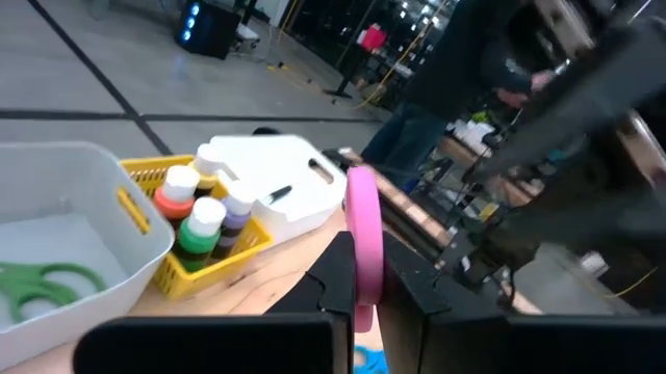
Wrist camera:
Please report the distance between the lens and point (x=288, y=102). Around 3.61 meters.
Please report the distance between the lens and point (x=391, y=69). Around 4.36 meters.
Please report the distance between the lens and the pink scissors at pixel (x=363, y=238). Around 0.09 meters.
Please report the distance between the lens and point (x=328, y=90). Around 4.76 meters.
